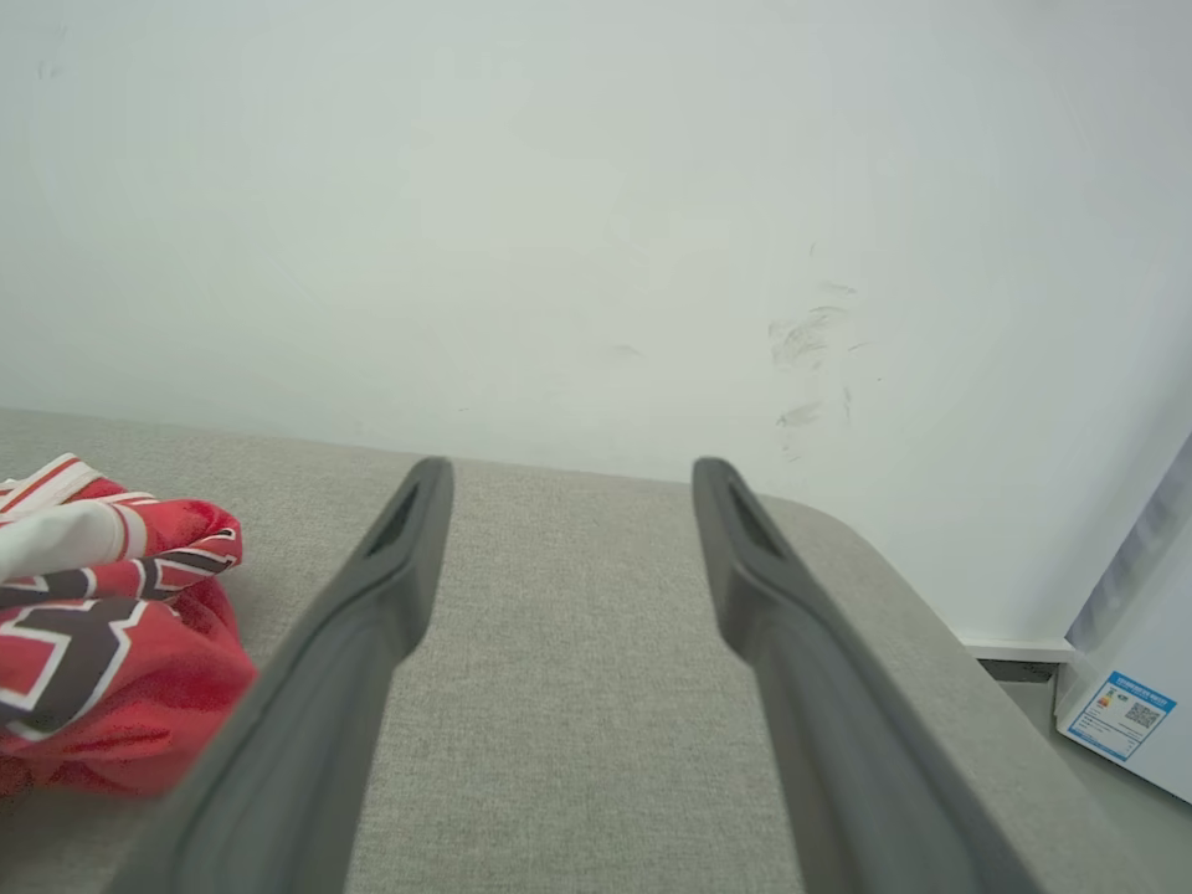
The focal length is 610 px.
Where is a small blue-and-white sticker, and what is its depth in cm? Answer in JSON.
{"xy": [1124, 712], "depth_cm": 74.0}
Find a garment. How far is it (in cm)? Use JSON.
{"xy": [37, 631], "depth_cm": 16.8}
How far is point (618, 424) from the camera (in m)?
0.669
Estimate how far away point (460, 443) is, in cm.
66.5
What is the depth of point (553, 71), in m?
0.529
